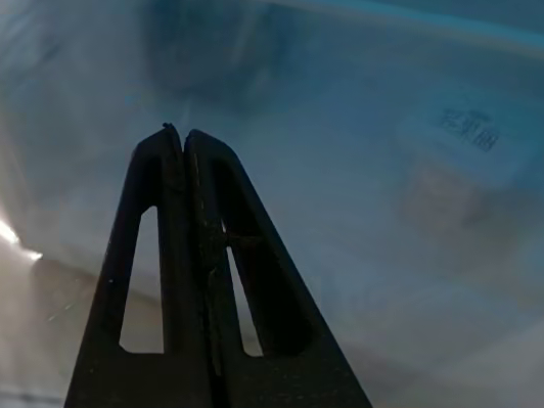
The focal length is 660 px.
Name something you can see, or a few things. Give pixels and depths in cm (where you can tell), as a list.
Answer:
- blurred cup (464, 161): 38.9 cm
- door glass (340, 248)

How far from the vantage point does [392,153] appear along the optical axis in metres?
0.464

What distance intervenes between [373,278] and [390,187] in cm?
6.7

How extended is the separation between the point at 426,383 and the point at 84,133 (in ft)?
0.818

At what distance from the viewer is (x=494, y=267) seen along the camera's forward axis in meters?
0.416

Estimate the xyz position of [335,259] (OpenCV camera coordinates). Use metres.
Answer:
(0.036, 0.033, 0.417)

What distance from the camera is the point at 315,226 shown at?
0.430 m

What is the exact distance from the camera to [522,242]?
16.69 inches

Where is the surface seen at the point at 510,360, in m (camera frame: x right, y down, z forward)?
(0.121, 0.081, 0.385)

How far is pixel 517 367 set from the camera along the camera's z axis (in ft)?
1.257

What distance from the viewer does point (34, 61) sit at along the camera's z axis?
1.134ft

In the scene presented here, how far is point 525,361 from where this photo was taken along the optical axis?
0.385 metres

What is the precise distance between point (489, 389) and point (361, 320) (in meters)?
0.070

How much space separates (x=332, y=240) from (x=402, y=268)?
0.138 ft

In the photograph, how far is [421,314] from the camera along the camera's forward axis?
398mm
